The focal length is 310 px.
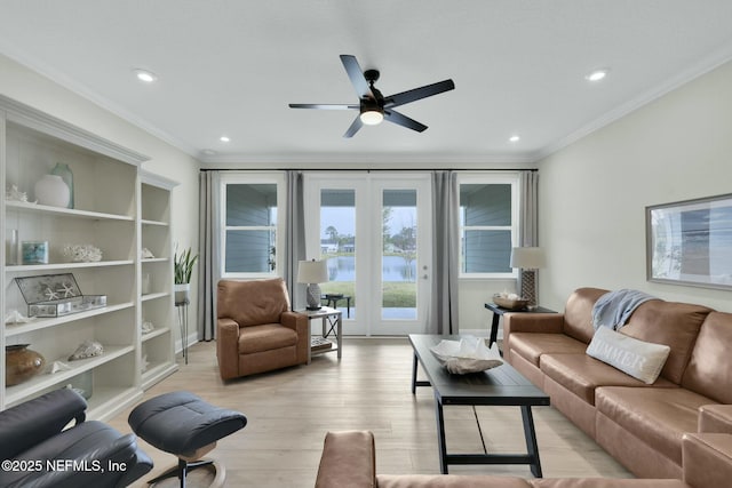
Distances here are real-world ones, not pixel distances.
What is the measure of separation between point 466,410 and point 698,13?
3.05m

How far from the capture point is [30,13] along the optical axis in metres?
1.83

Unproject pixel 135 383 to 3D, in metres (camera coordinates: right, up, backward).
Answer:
(-2.06, -1.25, -2.81)

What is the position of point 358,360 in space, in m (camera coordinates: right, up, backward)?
(-0.09, -1.39, -3.74)

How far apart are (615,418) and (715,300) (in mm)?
1313

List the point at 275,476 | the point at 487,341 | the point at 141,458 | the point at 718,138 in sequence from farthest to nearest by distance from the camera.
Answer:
the point at 487,341 > the point at 718,138 > the point at 275,476 > the point at 141,458

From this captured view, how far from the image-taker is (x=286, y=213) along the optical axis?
4.61m

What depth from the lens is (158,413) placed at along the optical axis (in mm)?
1735

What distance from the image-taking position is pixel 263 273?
4824 millimetres

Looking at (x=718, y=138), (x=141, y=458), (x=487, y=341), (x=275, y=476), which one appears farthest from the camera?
(x=487, y=341)

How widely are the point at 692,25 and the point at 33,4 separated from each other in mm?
3882

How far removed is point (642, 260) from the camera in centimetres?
287

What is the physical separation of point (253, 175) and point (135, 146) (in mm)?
1581

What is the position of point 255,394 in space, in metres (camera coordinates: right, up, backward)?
(-1.01, -1.38, -2.86)

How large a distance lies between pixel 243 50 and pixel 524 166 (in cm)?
408

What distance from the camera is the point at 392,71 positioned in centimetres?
245

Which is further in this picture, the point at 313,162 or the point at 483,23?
the point at 313,162

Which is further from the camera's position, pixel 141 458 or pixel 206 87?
pixel 206 87

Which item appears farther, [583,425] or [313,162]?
[313,162]

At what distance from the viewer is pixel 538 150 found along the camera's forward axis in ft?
14.6

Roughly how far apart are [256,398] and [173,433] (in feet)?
4.29

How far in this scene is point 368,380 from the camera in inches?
125

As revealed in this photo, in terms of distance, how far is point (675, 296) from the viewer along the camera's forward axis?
2.56 meters
